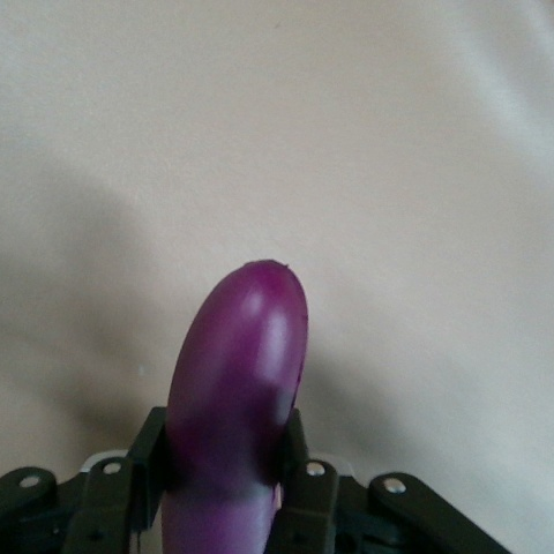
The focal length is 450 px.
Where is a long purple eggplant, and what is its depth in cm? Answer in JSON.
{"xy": [240, 360], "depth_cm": 11.9}
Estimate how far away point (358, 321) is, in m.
0.262
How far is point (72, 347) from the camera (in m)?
0.217
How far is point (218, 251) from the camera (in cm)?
23.1
